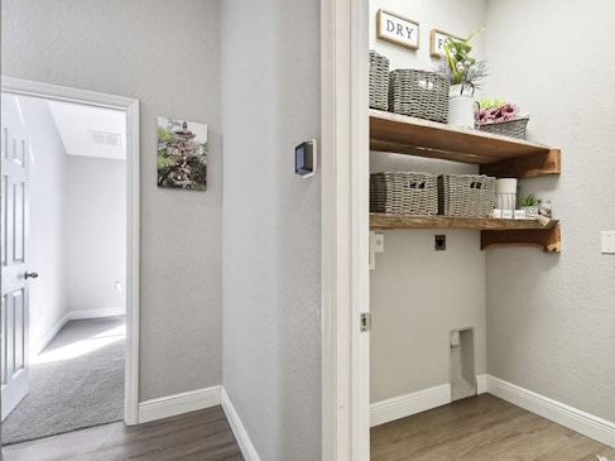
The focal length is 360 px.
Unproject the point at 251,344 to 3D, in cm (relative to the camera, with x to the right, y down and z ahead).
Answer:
(-28, 59, 190)

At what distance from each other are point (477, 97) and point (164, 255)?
255cm

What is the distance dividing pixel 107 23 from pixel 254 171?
148 cm

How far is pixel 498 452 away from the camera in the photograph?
186 cm

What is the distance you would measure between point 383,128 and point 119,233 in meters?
5.13

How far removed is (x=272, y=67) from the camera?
1.60 metres

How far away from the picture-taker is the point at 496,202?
2209 mm

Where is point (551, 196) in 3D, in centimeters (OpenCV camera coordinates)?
(158, -22, 224)

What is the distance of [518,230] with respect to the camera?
7.81 ft

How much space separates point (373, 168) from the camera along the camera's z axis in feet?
7.31

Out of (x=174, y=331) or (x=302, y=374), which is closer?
(x=302, y=374)

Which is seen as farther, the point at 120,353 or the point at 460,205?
the point at 120,353

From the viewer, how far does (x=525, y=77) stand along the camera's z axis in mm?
2415

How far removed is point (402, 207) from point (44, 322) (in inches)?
168

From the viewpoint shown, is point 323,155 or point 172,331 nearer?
point 323,155

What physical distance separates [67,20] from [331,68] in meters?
2.06

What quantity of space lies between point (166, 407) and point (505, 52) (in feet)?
11.2

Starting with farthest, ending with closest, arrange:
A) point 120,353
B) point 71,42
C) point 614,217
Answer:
point 120,353 > point 71,42 > point 614,217

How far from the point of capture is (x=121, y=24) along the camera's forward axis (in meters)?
2.44

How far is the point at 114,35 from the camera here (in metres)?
2.42

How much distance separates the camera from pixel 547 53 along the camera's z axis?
228 cm

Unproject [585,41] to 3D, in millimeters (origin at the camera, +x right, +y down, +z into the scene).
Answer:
(1667, -1133, 2086)

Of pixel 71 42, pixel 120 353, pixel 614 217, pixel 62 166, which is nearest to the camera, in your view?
pixel 614 217
